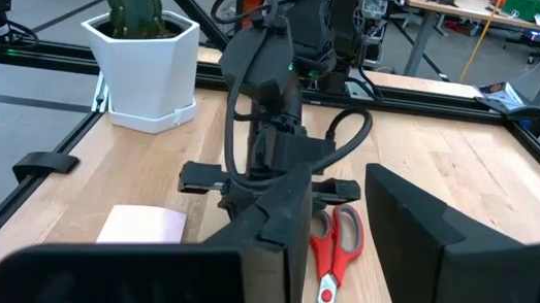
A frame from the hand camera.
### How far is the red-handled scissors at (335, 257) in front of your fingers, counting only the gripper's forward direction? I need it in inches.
7.0

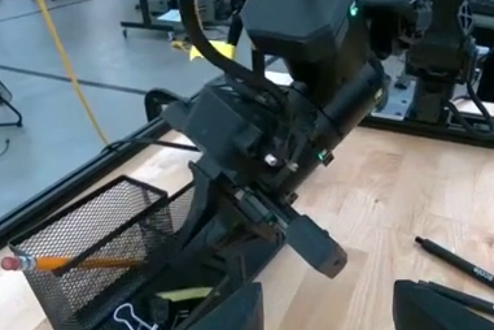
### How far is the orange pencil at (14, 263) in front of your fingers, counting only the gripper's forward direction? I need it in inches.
4.1

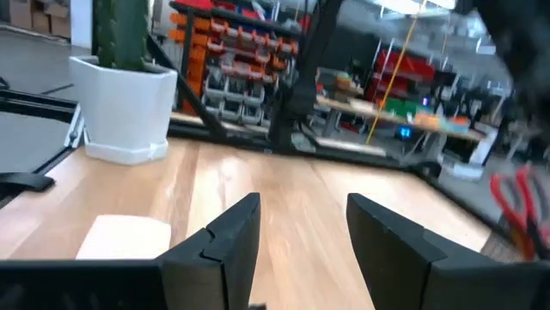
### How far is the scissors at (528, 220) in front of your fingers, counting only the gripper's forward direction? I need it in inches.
6.3

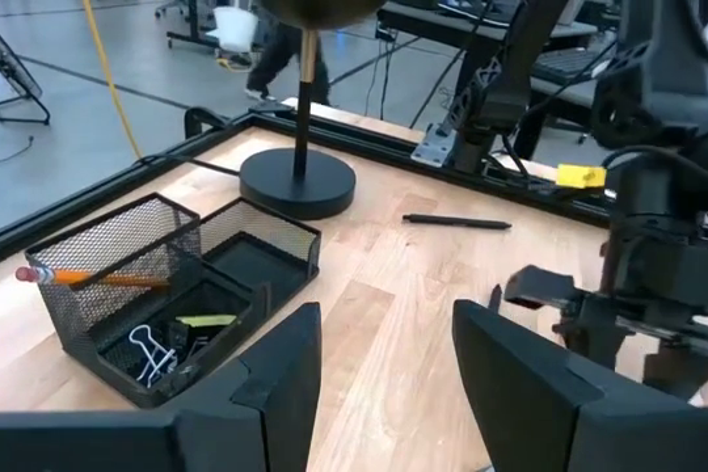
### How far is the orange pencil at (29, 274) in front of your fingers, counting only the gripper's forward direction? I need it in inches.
4.2

